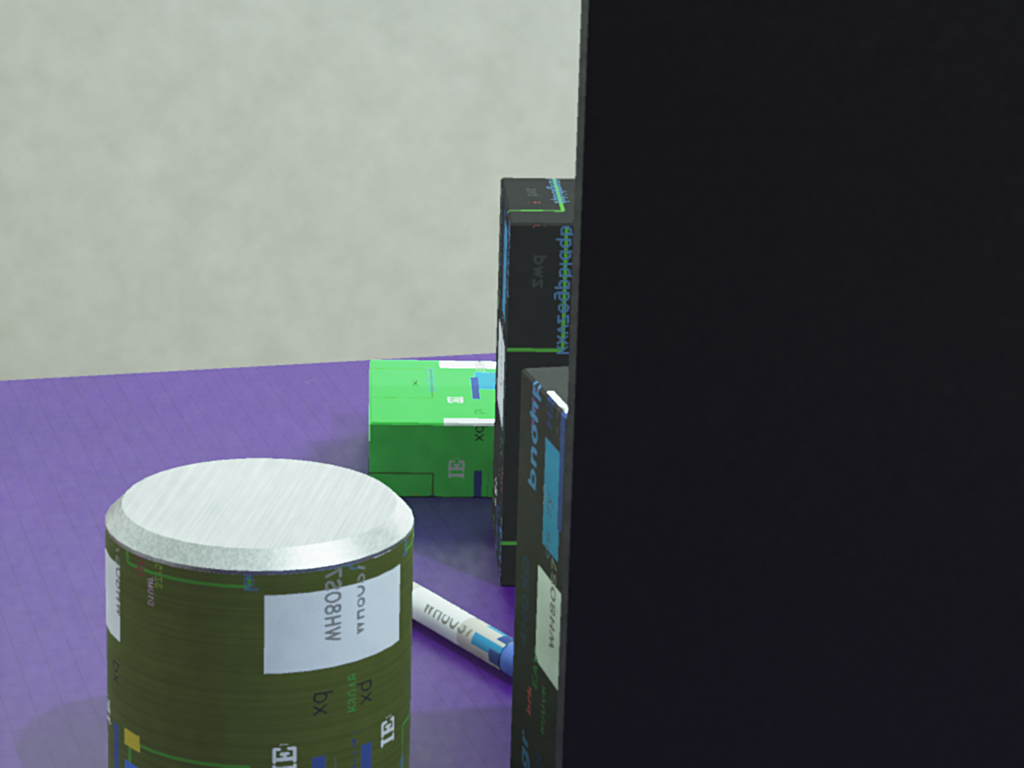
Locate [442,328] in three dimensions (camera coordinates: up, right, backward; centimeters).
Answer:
(8.0, -10.0, -421.0)

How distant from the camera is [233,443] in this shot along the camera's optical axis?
3.613ft

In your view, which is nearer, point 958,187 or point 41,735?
point 958,187

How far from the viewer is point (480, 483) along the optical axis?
1046mm

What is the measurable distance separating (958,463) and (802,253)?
46mm

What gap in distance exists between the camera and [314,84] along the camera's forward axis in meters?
4.11

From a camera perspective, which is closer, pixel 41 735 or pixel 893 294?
pixel 893 294

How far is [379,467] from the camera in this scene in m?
1.04

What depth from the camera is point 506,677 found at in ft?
2.92

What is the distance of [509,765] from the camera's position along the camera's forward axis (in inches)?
32.56

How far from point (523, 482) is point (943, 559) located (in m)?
0.29

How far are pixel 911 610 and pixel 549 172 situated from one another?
144.27 inches

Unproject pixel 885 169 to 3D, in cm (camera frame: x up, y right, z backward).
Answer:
(3.5, 6.0, -47.1)

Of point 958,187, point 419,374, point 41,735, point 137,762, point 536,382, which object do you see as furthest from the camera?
point 419,374

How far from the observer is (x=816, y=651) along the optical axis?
495mm

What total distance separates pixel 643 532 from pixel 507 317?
456 millimetres

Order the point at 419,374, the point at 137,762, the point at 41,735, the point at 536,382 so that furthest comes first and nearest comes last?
the point at 419,374 > the point at 41,735 > the point at 536,382 > the point at 137,762

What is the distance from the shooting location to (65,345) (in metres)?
4.22

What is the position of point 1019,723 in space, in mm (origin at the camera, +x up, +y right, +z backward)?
(-58, 87, -503)

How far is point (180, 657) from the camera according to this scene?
679mm

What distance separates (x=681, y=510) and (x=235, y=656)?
0.22 meters
